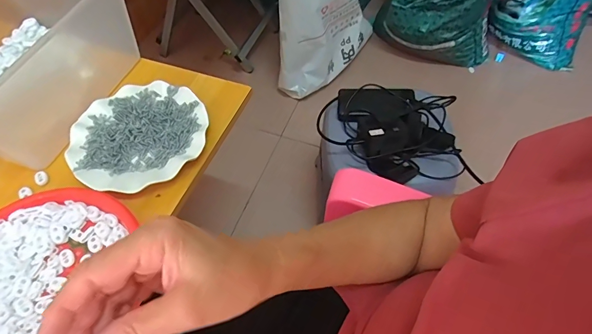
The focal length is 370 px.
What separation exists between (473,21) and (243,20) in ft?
2.25

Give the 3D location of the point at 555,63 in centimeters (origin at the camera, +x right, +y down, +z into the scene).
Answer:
(75.3, -30.0, 107.0)

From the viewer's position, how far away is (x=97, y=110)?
523mm

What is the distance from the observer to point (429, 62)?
1162mm

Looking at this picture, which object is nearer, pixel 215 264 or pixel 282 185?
pixel 215 264

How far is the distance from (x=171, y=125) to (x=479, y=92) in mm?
1035

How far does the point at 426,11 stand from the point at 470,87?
0.31m

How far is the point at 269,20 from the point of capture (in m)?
1.27

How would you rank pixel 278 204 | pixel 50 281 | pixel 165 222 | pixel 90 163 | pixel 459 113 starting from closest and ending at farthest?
1. pixel 165 222
2. pixel 50 281
3. pixel 90 163
4. pixel 278 204
5. pixel 459 113

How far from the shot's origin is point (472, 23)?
3.376 ft

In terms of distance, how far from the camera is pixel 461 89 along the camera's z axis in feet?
3.91

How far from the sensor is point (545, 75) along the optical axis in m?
1.10

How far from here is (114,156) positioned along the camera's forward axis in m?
0.49

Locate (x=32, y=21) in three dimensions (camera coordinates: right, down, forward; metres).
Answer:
(-0.450, -0.247, 0.630)

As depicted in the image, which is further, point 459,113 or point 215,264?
point 459,113

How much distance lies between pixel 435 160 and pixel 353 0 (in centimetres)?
58.8

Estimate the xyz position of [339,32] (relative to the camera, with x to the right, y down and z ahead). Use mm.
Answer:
(126, -390, 1072)

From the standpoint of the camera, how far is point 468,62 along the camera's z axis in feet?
3.71

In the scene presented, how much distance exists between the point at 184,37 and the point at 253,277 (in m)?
1.13

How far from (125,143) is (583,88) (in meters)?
1.30

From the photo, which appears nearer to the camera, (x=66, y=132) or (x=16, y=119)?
(x=16, y=119)

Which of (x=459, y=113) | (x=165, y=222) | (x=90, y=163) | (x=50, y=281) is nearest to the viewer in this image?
(x=165, y=222)

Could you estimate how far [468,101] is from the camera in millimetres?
1207
